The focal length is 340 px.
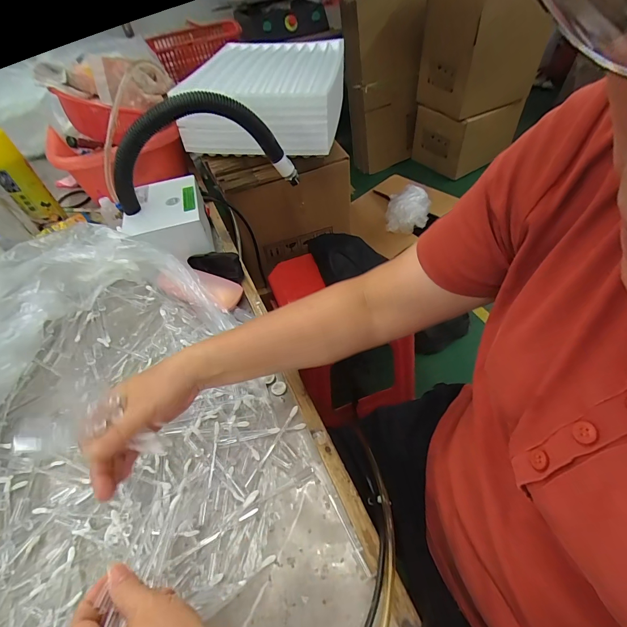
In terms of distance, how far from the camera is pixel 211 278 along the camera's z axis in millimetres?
555

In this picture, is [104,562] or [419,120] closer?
[104,562]

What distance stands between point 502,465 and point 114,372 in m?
0.503

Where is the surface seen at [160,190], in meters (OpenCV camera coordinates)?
(-0.286, -0.231, 0.642)

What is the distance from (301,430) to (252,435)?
2.37 inches

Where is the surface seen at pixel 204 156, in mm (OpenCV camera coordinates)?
(-237, -341, 747)

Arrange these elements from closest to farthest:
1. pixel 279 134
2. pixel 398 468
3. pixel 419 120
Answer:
pixel 398 468 < pixel 279 134 < pixel 419 120

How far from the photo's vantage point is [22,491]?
1.338ft

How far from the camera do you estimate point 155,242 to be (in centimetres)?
55.4

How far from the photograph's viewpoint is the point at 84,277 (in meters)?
0.563

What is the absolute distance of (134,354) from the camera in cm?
51.6

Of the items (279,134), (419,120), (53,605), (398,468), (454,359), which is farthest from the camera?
(419,120)

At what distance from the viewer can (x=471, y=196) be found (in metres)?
0.286

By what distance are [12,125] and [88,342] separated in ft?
2.762

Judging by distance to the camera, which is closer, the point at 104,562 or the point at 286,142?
the point at 104,562

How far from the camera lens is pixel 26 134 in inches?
38.47

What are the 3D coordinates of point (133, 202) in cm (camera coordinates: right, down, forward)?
(-30.8, -18.9, 58.7)

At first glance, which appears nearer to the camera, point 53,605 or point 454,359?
point 53,605

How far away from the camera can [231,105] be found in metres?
0.519

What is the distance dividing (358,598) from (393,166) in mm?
2153

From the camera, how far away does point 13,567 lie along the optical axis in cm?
35.3

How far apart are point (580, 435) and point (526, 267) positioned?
0.113 m

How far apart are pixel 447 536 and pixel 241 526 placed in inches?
8.44
